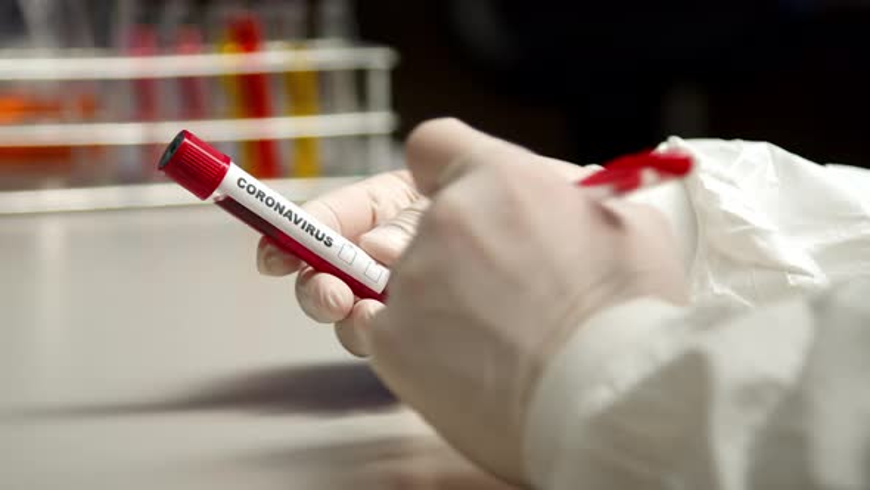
From the image, the width of the white latex glove seen at (x=494, y=285) is estimated at 9 centimeters.
When the white latex glove seen at (x=494, y=285) and the white label on tube are compared by distance to the camera, the closer is the white latex glove.
In real life, the white label on tube is about 7 centimeters long.
